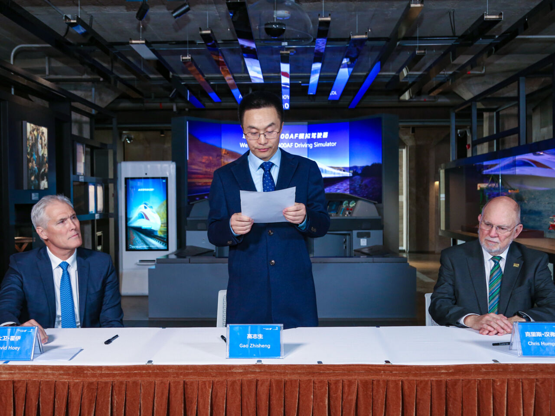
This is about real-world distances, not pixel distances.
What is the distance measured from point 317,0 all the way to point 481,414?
226 inches

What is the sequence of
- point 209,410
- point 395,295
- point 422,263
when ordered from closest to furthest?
point 209,410 → point 395,295 → point 422,263

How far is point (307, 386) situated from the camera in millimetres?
1373

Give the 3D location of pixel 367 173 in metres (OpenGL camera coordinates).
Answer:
(1.74, 0.67, -8.79)

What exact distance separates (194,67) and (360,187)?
388 centimetres

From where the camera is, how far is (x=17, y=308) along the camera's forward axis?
205 centimetres

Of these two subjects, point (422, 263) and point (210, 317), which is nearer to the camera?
point (210, 317)

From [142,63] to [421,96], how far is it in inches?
244

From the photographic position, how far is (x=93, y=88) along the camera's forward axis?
9.73 meters

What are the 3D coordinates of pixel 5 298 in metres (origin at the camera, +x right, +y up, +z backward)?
(-1.22, -0.41, -2.05)

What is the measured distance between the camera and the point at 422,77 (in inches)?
308

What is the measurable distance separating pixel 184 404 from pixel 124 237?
659 cm

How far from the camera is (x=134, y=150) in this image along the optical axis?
14.8 m

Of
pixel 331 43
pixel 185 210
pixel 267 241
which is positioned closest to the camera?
pixel 267 241

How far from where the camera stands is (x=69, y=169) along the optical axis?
696 centimetres

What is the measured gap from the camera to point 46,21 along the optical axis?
22.2 ft

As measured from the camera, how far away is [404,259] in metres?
5.44

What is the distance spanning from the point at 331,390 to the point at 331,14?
6181mm

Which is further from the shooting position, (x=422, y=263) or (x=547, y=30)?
(x=422, y=263)

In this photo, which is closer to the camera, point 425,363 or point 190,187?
point 425,363

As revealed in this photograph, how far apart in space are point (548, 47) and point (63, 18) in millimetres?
7993

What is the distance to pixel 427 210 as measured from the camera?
14.2 m

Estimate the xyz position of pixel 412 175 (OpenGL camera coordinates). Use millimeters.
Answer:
(4285, 1028, -14500)
